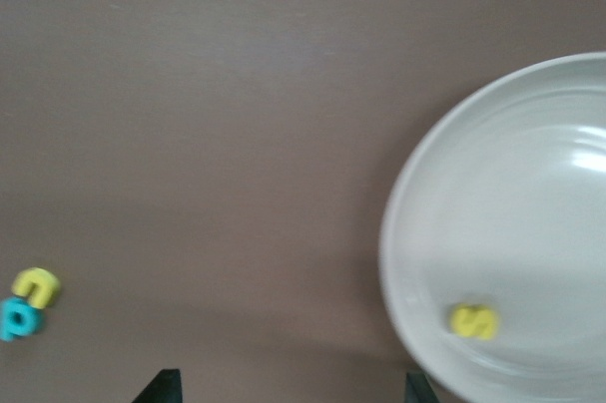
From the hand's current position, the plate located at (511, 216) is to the right.
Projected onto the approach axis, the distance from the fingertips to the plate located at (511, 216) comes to 2.5 in.
